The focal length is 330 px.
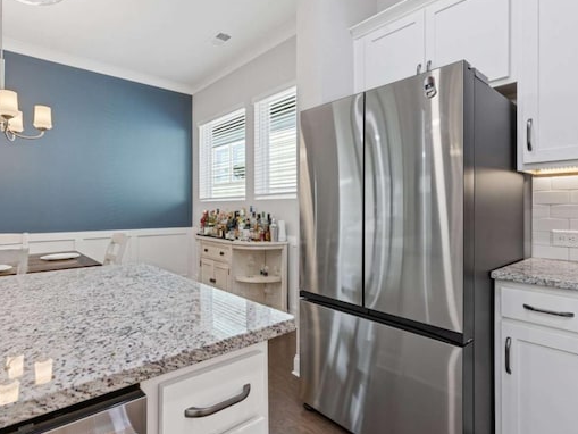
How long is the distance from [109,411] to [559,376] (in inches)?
67.7

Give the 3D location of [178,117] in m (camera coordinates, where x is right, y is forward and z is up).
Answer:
(-1.70, 4.93, 1.53)

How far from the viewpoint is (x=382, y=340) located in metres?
1.65

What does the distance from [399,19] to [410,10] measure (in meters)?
0.08

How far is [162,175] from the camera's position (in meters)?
4.77

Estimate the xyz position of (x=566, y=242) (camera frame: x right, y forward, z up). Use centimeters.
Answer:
(149, 189, -14)

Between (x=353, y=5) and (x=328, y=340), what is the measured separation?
2.34 m

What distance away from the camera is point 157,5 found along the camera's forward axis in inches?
116

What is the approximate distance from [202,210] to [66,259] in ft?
7.78

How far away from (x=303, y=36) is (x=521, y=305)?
81.6 inches

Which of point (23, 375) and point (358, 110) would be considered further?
point (358, 110)

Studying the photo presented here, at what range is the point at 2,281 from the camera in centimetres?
113

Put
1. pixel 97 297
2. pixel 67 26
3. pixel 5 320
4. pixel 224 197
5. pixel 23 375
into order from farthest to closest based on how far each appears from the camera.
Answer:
pixel 224 197
pixel 67 26
pixel 97 297
pixel 5 320
pixel 23 375

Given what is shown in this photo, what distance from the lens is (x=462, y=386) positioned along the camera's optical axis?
55.9 inches

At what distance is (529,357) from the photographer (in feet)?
5.00

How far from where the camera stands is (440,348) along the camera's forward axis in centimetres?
146

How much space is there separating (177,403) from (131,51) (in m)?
4.35

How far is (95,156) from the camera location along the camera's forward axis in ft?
13.5

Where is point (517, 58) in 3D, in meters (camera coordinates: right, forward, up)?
(1.14, 1.71, 0.80)

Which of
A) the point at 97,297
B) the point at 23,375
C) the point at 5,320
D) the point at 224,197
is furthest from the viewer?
the point at 224,197

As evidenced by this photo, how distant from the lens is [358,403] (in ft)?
5.72

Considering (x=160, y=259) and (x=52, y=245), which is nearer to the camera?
(x=52, y=245)

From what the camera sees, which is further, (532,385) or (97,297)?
(532,385)
